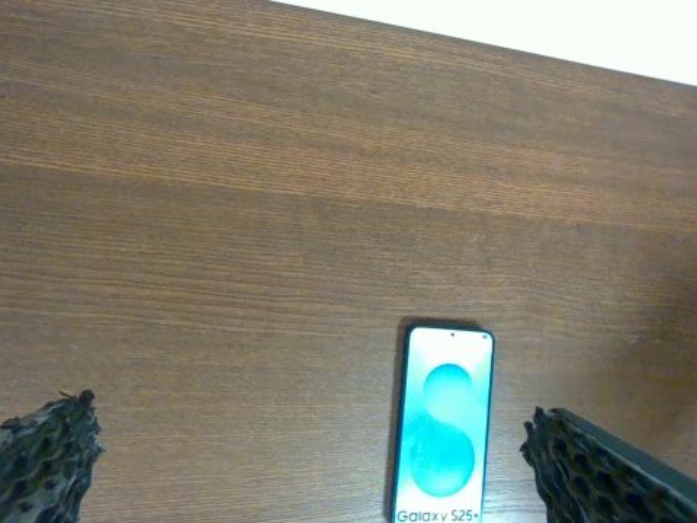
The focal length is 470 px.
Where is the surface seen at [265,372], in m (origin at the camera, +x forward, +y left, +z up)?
(0.342, 0.061, -0.081)

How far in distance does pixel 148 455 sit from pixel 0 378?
10.8cm

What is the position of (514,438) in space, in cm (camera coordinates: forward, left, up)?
(40.1, -13.9, -14.8)

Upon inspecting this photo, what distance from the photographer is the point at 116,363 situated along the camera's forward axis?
31.3 cm

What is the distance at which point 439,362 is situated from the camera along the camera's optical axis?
0.373 meters

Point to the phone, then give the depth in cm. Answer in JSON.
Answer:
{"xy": [445, 427], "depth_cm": 37.1}

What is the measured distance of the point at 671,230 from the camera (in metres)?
0.466

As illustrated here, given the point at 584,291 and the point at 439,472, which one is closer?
the point at 439,472

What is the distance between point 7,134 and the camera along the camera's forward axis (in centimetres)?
30.1

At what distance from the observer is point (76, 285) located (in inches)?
12.14

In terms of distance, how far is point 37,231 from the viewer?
0.994ft

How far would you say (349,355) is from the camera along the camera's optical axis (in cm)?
36.2

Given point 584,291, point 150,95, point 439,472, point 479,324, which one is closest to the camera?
point 150,95

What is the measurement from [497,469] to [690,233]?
30.0 cm

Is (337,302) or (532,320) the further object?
(532,320)

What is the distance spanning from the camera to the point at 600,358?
0.432 metres

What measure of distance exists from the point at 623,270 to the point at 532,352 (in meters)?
0.123

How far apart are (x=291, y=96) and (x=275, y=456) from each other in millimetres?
271
